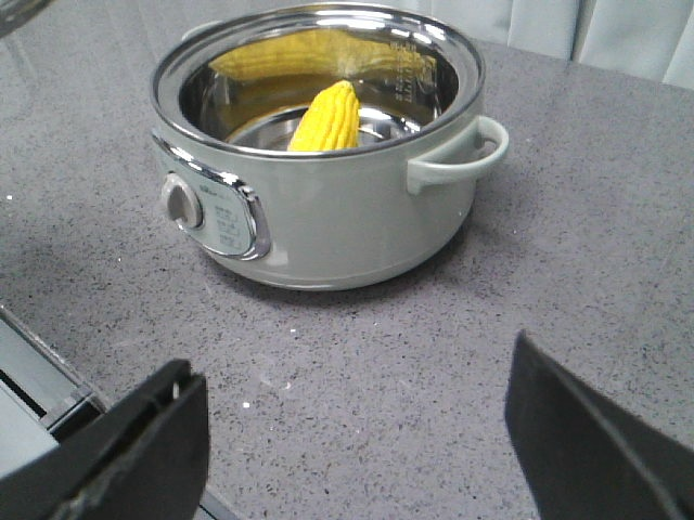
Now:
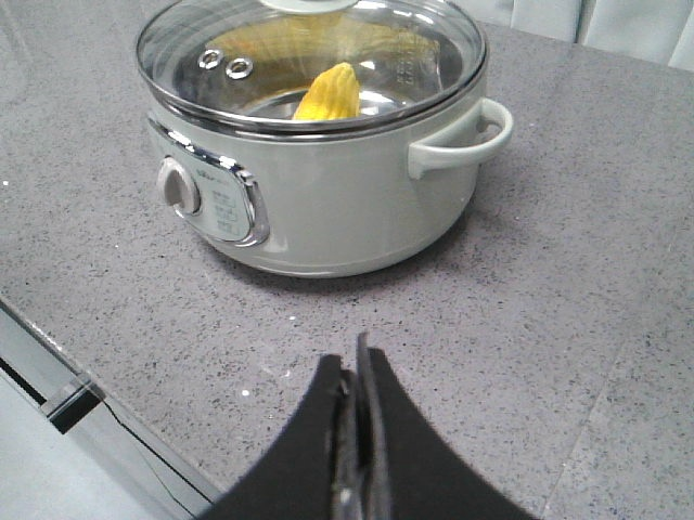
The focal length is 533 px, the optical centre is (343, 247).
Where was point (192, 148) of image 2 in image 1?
[195, 165]
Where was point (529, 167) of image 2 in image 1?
[526, 182]
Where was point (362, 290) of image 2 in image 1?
[362, 303]
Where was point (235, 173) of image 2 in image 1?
[237, 189]
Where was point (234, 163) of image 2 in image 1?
[236, 178]
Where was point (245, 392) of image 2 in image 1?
[246, 404]
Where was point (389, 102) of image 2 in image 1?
[388, 119]
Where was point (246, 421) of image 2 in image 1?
[247, 433]
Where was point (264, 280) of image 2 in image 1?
[264, 292]
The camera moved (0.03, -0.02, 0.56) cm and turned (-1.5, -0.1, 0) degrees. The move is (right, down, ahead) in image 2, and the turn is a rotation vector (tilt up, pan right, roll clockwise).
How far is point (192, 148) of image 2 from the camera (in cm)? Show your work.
Same point in image 1: (195, 165)
Lens distortion: small
With the camera's turn undone = (195, 165) rotated by (1.5, 0.1, 0) degrees = (195, 151)
Disparity in x = 195 − 192 = 3 px, too small to triangulate
Depth by eye ≈ 32.7 cm
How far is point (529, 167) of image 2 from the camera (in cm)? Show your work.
Same point in image 1: (526, 182)
Lens distortion: small
With the camera's turn undone = (526, 182) rotated by (1.5, 0.1, 0) degrees = (528, 168)
Disparity in x = 528 − 529 = -1 px, too small to triangulate
Depth by eye ≈ 49.2 cm
